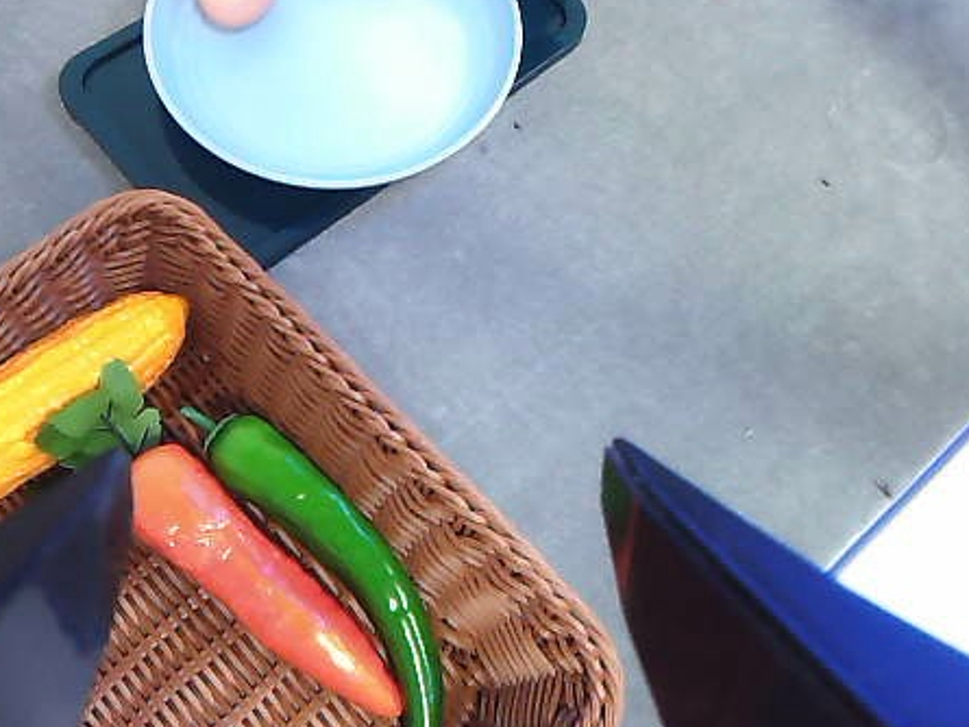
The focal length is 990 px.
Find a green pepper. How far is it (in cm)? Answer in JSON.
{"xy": [255, 460], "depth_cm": 40.6}
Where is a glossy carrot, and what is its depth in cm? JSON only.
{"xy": [188, 516], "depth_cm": 39.0}
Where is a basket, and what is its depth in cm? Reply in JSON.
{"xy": [532, 667], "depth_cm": 38.3}
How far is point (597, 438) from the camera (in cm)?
46.5
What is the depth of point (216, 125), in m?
0.522
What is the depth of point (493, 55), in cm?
54.9
